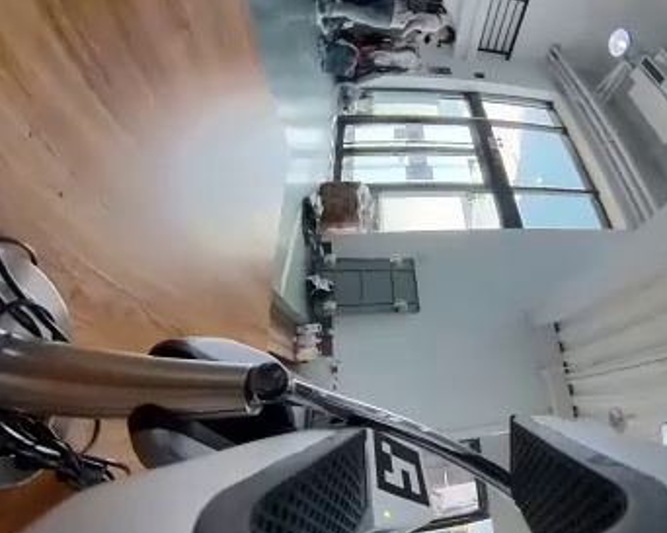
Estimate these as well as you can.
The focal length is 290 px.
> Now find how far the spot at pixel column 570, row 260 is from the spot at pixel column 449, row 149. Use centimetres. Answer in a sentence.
Between the spot at pixel column 449, row 149 and the spot at pixel column 570, row 260, the distance is 271 cm.
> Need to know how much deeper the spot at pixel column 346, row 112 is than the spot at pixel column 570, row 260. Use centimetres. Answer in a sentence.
Depth-wise, the spot at pixel column 346, row 112 exceeds the spot at pixel column 570, row 260 by 215 cm.
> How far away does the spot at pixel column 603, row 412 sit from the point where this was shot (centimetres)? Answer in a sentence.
By my estimate, the spot at pixel column 603, row 412 is 172 cm from the camera.
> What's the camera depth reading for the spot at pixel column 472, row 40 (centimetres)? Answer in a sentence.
The distance between the lens and the spot at pixel column 472, row 40 is 479 cm.
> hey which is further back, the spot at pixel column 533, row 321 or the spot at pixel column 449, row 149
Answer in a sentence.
Comparing the spot at pixel column 449, row 149 and the spot at pixel column 533, row 321, the more distant object is the spot at pixel column 449, row 149.
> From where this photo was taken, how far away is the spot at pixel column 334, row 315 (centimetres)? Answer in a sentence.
The spot at pixel column 334, row 315 has a depth from the camera of 327 cm.
